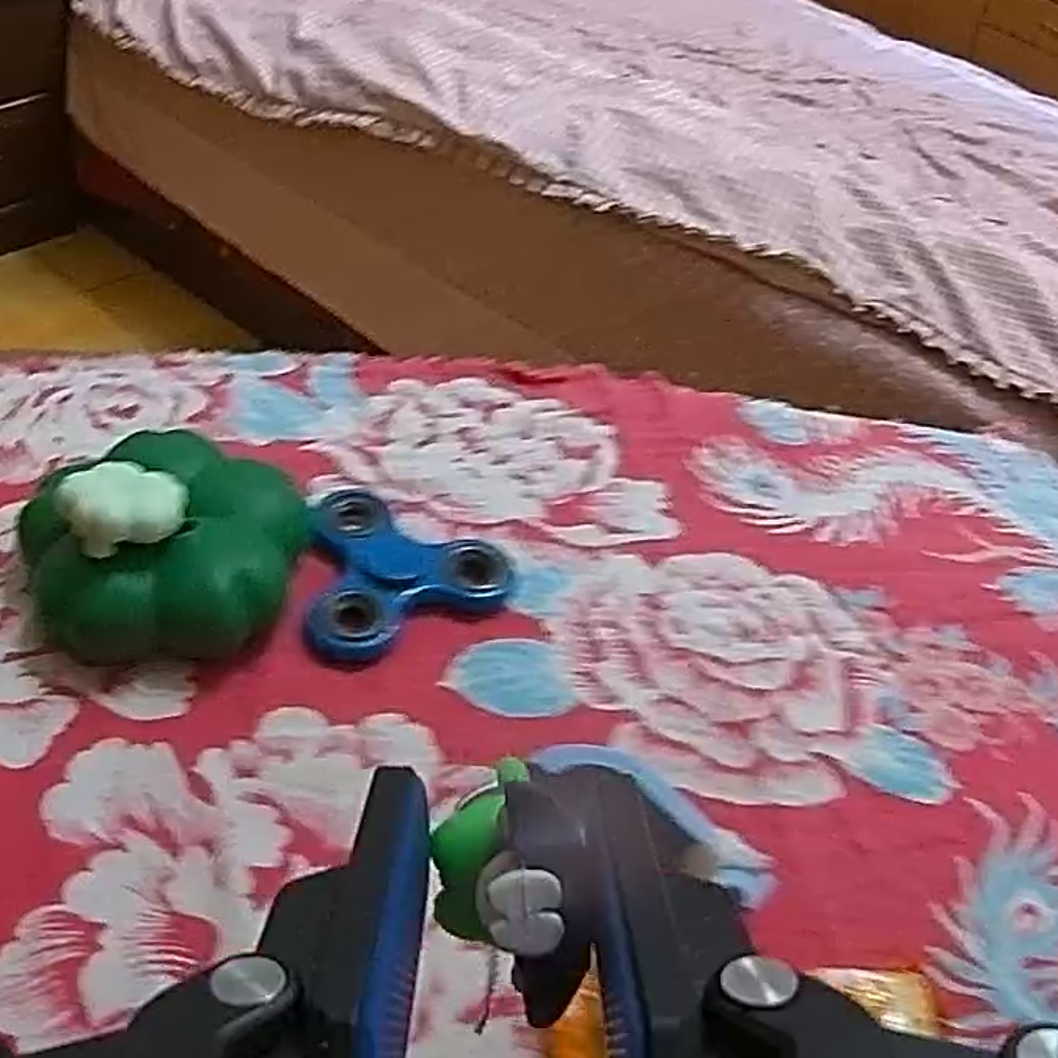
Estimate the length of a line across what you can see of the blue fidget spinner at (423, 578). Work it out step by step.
Actual span ≈ 5.7 cm
Edge pixels: (337, 575), (514, 582)
Span in the image = √((514 − 337)² + (582 − 575)²) = 177 px
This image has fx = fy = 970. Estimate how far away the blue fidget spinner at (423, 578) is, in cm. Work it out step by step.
Depth = focal length × actual span ÷ span in the image = 970 × 5.7 ÷ 177 = 31.2 cm
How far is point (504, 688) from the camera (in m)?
0.290
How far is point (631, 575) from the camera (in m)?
0.338
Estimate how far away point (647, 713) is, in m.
0.292
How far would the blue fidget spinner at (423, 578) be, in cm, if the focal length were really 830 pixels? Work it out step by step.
Depth = focal length × actual span ÷ span in the image = 830 × 5.7 ÷ 177 = 26.7 cm
